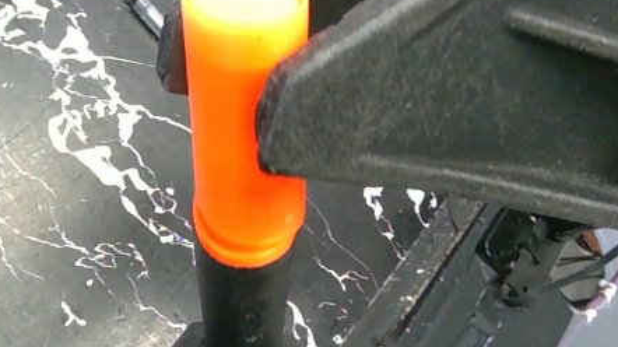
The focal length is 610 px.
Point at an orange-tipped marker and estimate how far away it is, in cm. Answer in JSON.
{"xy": [243, 3], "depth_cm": 6.7}
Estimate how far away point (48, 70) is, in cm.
32.6
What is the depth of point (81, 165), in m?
0.33
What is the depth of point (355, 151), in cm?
7.4
